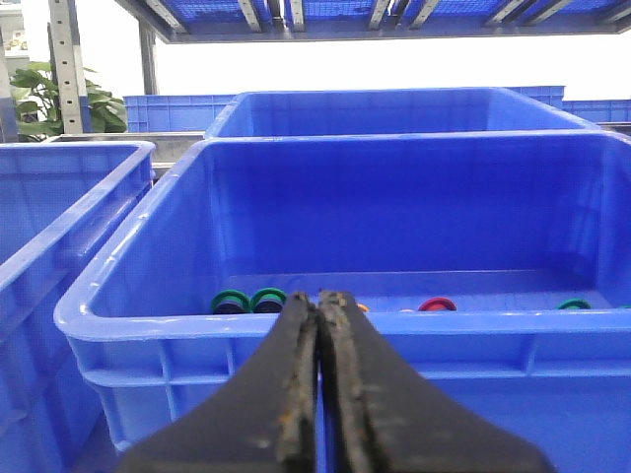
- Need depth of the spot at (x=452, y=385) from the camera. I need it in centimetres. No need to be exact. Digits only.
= 22
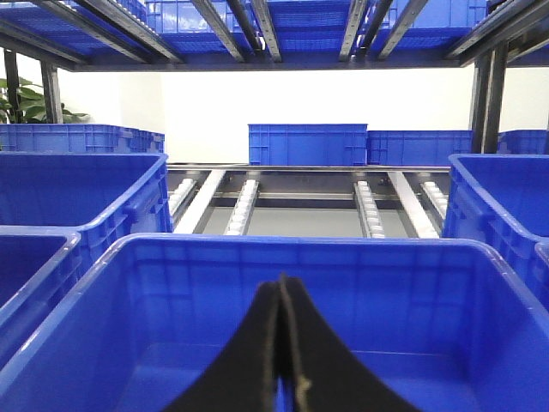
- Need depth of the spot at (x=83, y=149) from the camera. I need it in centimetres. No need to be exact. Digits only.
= 161
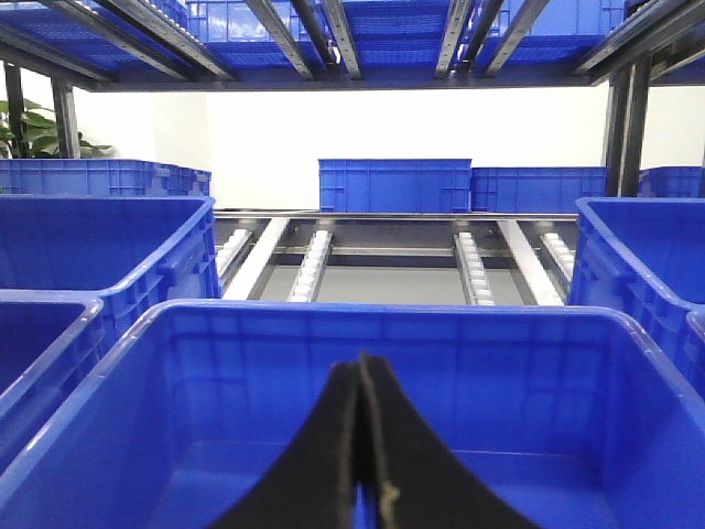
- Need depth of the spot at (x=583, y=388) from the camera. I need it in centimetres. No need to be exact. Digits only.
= 50
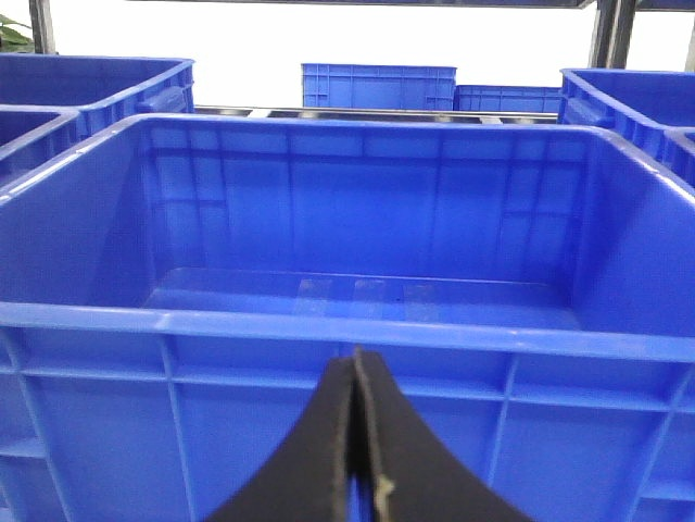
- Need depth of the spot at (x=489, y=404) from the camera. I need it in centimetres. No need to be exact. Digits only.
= 22
